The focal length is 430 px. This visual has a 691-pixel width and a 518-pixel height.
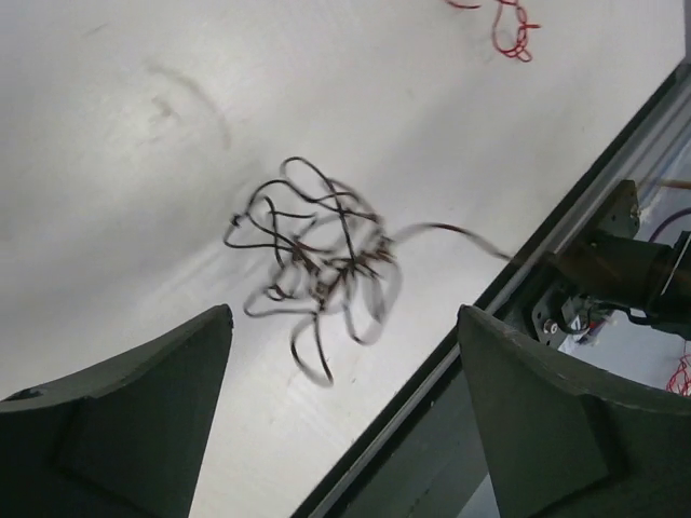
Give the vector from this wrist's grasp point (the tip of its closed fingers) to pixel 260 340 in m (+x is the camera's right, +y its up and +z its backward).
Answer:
(-0.046, -0.023, -0.080)

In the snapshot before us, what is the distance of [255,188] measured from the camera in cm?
20.8

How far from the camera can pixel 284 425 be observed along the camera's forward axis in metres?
0.25

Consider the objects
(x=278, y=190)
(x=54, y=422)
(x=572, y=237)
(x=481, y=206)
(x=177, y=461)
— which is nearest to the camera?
(x=54, y=422)

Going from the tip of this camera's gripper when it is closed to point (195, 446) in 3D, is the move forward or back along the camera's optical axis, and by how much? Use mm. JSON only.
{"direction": "back", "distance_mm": 34}

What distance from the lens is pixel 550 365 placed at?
0.297ft

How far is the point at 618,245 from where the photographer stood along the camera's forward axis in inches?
15.08

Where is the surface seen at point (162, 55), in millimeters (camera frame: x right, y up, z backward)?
(-76, 86, -171)

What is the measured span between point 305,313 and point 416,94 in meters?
0.15

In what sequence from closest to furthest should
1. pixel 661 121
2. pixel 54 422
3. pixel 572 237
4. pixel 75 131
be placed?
pixel 54 422 < pixel 75 131 < pixel 572 237 < pixel 661 121

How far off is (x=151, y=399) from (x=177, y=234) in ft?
0.38

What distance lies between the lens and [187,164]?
187mm

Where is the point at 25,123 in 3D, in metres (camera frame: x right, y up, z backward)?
(-0.117, 0.051, -0.151)

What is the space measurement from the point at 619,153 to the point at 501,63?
0.22m

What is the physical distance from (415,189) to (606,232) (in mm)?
254

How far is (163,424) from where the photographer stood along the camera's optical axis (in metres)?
0.10

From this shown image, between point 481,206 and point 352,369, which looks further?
point 481,206

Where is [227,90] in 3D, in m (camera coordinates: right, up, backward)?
(-0.055, 0.079, -0.190)

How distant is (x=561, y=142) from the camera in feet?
1.18

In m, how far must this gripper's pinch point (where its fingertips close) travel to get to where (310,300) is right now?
0.10

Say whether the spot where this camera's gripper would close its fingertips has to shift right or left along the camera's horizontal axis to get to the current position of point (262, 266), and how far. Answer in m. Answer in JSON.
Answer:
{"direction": "left", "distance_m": 0.043}

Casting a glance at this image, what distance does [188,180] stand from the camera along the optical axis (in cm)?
18.9

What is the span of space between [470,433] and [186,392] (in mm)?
320

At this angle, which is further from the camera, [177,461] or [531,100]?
[531,100]

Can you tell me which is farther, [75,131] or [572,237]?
[572,237]

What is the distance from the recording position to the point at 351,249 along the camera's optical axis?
251 millimetres

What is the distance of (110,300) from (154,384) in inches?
4.24
